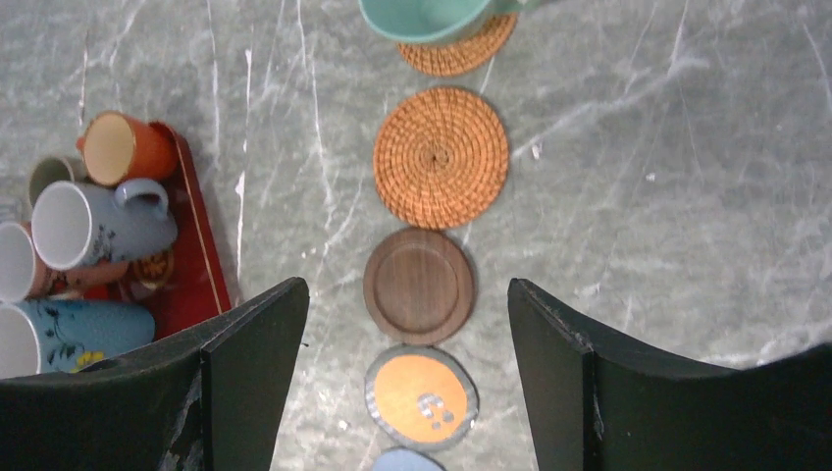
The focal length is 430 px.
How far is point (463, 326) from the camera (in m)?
0.320
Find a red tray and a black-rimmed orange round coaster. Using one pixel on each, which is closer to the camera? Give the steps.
Red tray: pixel (175, 282), depth ≈ 41.1 cm
Black-rimmed orange round coaster: pixel (420, 392), depth ≈ 32.8 cm
Comparison: 32.8 < 41.1
Closer: black-rimmed orange round coaster
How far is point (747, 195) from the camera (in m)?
0.263
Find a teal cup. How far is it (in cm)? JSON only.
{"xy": [414, 22], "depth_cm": 30.7}
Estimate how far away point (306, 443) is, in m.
0.364
